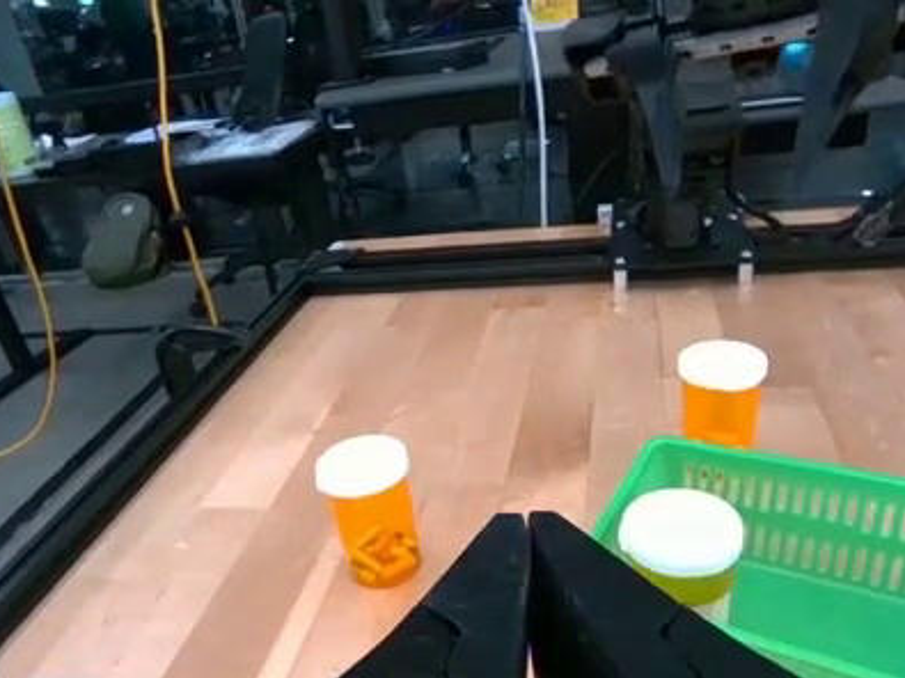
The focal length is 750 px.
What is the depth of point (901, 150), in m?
0.902
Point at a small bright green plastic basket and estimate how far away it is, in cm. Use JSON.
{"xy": [892, 571], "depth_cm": 32.2}
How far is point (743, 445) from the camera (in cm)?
39.8
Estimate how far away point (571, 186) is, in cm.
99.3
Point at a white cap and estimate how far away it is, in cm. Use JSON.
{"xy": [683, 534], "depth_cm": 28.0}
